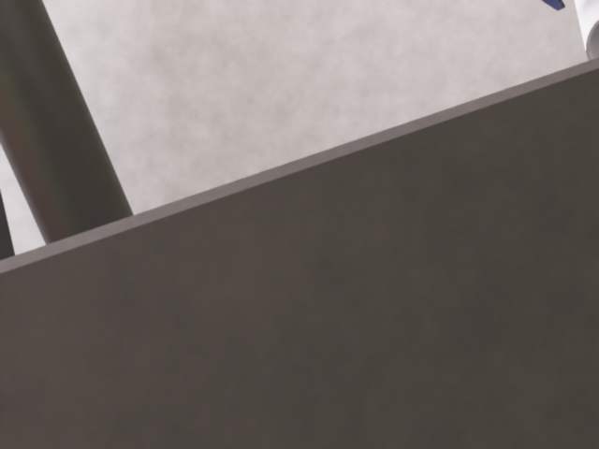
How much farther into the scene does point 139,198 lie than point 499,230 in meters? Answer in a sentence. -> From the viewpoint, point 139,198 is farther than point 499,230 by approximately 3.10 m.
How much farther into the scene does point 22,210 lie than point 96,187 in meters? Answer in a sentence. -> From the viewpoint, point 22,210 is farther than point 96,187 by approximately 2.64 m.
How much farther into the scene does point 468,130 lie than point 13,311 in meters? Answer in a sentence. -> From the viewpoint, point 468,130 is farther than point 13,311 by approximately 0.14 m.
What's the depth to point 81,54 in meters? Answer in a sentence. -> In this image, the depth of point 81,54 is roughly 4.03 m.
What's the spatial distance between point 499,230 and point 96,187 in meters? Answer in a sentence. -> Between point 499,230 and point 96,187, the distance is 0.47 m.
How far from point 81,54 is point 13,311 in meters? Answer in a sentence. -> The straight-line distance between point 13,311 and point 81,54 is 3.19 m.
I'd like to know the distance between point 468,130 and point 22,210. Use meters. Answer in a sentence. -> As the crow flies, point 468,130 to point 22,210 is 3.12 m.
